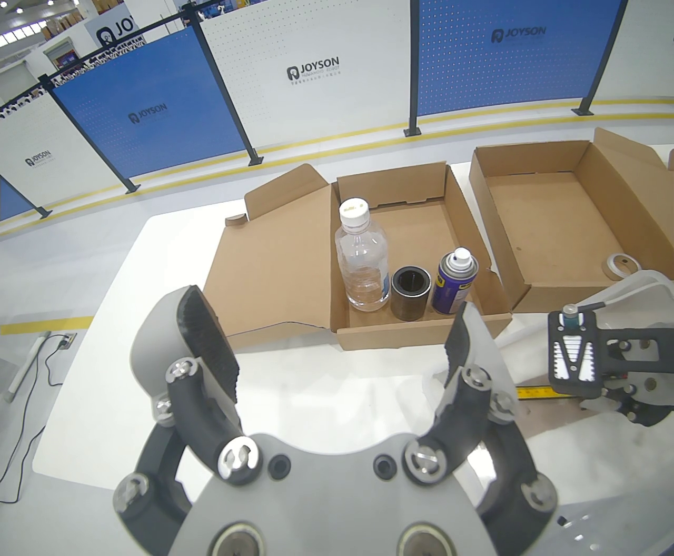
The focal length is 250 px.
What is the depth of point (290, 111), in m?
2.099
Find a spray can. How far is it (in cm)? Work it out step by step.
Position in the image: (453, 282)
Edge pixels: (436, 273), (470, 288)
Apparent size = √((470 − 436)² + (288 − 273)²) = 37 px
Real size ≈ 4.3 cm
Distance = focal length × real size ÷ apparent size = 250 × 4.3 ÷ 37 = 29.1 cm
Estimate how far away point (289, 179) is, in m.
0.490
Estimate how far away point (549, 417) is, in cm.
27.3
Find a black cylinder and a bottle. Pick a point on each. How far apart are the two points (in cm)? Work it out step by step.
Black cylinder: at (410, 292), depth ≈ 31.7 cm
Bottle: at (363, 263), depth ≈ 30.7 cm
Gap in the image plane ≈ 7.0 cm
Depth gap = 31.7 − 30.7 = 1.0 cm
Distance = √(gap in the image plane² + depth gap²) = √(7.0² + 1.0²) = 7.1 cm
